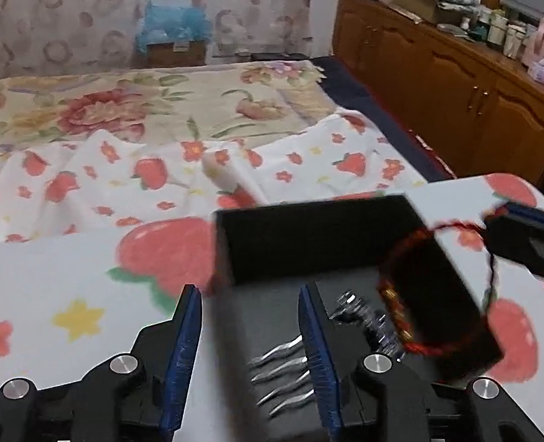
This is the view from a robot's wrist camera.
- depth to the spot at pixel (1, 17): 1254 mm
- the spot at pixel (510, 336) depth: 226 mm
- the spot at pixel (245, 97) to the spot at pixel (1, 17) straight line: 1436 mm
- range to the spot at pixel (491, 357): 159 mm
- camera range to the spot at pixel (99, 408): 61 mm
